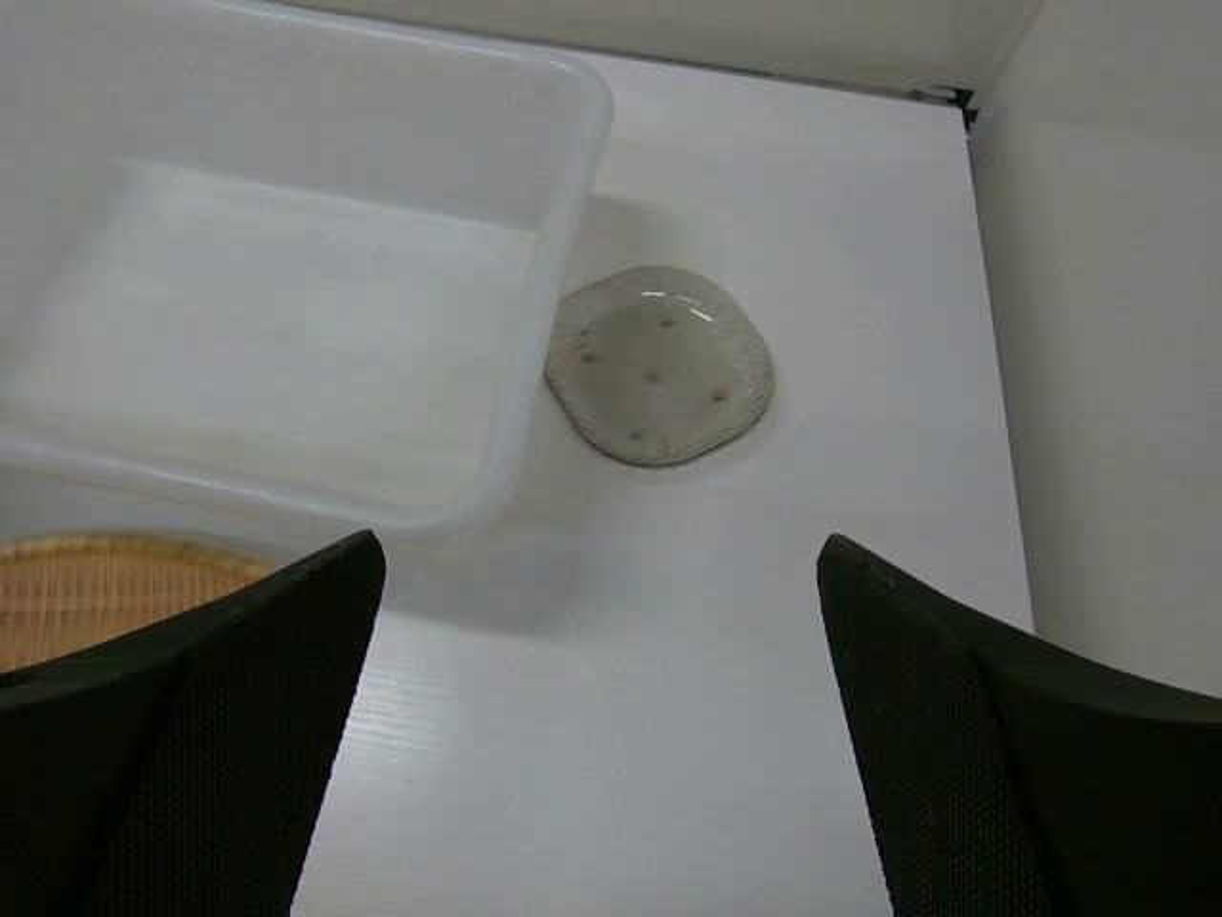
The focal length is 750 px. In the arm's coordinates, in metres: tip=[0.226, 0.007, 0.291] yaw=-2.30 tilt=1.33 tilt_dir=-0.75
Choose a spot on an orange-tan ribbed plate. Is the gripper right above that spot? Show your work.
Orange-tan ribbed plate: at (83, 591)
Where the gripper would land: (583, 720)
Error right in the image ≈ -0.274 m
Error up in the image ≈ 0.059 m
Image right, in the arm's axes = (cos(yaw), sin(yaw)) = (cos(-2.30), sin(-2.30)) = (-0.666, -0.746)
Image up, in the arm's axes = (-sin(yaw), cos(yaw)) = (0.746, -0.666)
Move = error right × image right + error up × image up = -0.274 × (-0.666, -0.746) + 0.059 × (0.746, -0.666) = (0.226, 0.165) m
Goal = tip + move = (0.226, 0.007) + (0.226, 0.165) = (0.452, 0.172) m
Length of the move = √(0.226² + 0.165²) = 0.280 m
Lined up (within 0.02 m)? 0.280 ≥ 0.02, so no
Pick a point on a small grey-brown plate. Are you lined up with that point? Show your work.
Small grey-brown plate: at (659, 373)
Where the gripper would land: (583, 720)
Error right in the image ≈ 0.043 m
Error up in the image ≈ 0.218 m
Image right, in the arm's axes = (cos(yaw), sin(yaw)) = (cos(-2.30), sin(-2.30)) = (-0.666, -0.746)
Image up, in the arm's axes = (-sin(yaw), cos(yaw)) = (0.746, -0.666)
Move = error right × image right + error up × image up = 0.043 × (-0.666, -0.746) + 0.218 × (0.746, -0.666) = (0.134, -0.177) m
Goal = tip + move = (0.226, 0.007) + (0.134, -0.177) = (0.360, -0.170) m
Length of the move = √(0.134² + (-0.177)²) = 0.222 m
Lined up (within 0.02 m)? 0.222 ≥ 0.02, so no
